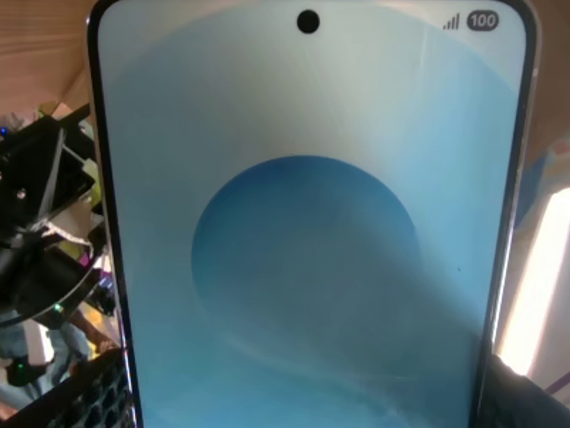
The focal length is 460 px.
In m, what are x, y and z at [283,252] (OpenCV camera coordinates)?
(0.000, 0.007, 0.084)

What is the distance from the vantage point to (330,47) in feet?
0.239

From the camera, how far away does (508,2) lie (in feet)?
0.227

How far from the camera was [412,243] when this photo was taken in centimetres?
8.2

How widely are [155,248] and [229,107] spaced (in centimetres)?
2.9

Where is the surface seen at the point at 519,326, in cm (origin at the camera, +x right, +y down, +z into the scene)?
(150.9, 72.2, 288.7)

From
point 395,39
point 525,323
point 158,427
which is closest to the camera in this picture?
point 395,39

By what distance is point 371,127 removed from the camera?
0.250ft

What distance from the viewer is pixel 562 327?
9.776ft

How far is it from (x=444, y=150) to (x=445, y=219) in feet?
0.041

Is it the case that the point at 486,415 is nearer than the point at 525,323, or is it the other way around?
the point at 486,415

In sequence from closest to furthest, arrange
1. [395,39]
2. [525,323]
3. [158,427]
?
[395,39], [158,427], [525,323]

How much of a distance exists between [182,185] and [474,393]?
0.226ft

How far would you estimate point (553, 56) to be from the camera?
0.859m

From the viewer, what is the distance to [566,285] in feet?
9.828

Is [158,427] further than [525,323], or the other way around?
[525,323]

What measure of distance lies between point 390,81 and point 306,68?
0.54 inches

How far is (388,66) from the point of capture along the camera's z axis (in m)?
0.073

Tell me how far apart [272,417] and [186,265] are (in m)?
0.037

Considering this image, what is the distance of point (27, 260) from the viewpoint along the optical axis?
0.429 metres

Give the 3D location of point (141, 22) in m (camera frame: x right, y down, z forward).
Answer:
(-0.023, -0.031, 0.074)

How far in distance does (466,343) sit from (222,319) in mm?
47
